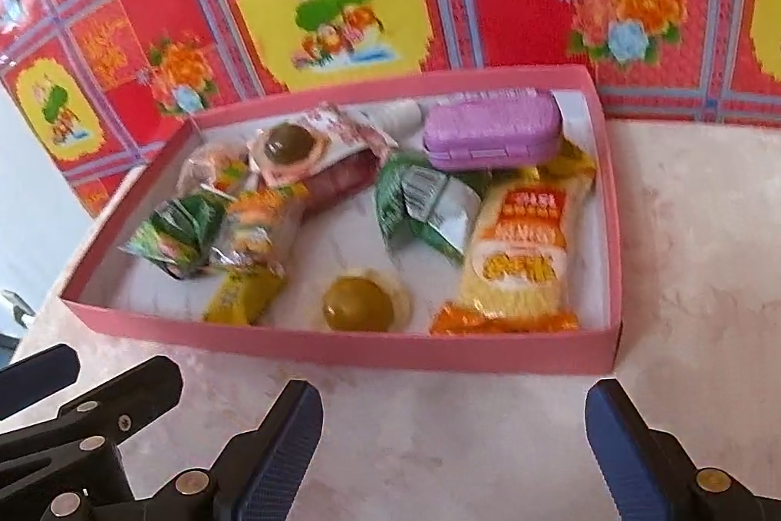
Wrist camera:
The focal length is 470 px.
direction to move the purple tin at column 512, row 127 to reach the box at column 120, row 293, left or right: left
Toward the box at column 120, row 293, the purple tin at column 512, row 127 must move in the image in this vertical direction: down.
